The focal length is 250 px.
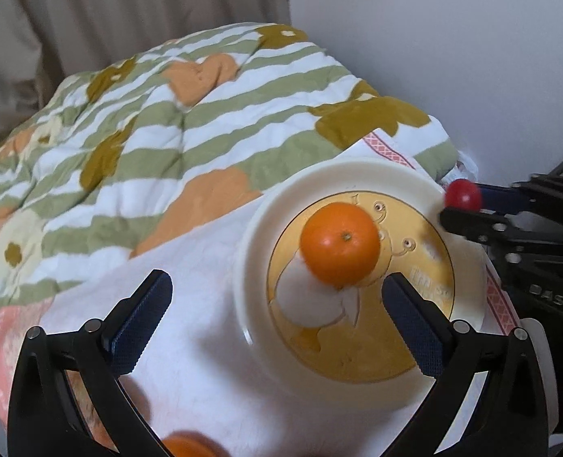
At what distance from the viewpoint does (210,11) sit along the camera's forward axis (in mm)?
791

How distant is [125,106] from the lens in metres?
0.55

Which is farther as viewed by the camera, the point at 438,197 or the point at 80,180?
the point at 80,180

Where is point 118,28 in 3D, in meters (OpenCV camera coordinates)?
(-0.716, -0.842, 0.637)

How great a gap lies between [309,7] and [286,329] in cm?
112.0

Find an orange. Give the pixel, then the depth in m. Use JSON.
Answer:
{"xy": [341, 244], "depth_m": 0.155}

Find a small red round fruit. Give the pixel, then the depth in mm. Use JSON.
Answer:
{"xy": [463, 195], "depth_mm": 135}

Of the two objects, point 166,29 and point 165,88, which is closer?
point 165,88

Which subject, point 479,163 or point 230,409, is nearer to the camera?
point 230,409

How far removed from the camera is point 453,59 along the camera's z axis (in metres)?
0.41

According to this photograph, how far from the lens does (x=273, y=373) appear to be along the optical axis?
136mm

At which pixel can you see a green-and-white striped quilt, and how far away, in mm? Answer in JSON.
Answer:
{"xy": [159, 136], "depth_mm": 462}

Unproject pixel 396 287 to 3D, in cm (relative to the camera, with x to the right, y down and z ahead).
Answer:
(4.9, 2.6, 9.8)

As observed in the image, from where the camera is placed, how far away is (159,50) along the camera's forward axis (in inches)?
27.25

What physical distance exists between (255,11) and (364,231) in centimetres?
130.8

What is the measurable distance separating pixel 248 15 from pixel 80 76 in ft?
2.80

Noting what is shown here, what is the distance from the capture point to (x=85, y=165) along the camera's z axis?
45.8 centimetres

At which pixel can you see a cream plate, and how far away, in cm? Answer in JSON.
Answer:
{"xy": [256, 238], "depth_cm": 17.8}

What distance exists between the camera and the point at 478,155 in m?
0.50

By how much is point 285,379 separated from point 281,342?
0.03 meters

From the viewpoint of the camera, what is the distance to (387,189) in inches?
8.39
